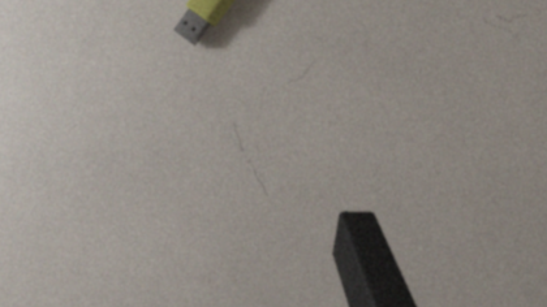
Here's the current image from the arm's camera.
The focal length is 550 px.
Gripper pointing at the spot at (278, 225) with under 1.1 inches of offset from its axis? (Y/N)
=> N.
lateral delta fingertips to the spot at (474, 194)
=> For the spot at (474, 194): 4.2 inches to the right.
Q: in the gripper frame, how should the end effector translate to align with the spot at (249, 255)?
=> 1.2 inches to the right and 2.1 inches down should do it.
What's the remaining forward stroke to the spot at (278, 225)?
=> About 2.3 inches along the axis.
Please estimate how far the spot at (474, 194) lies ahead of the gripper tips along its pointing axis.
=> Approx. 1.7 inches.
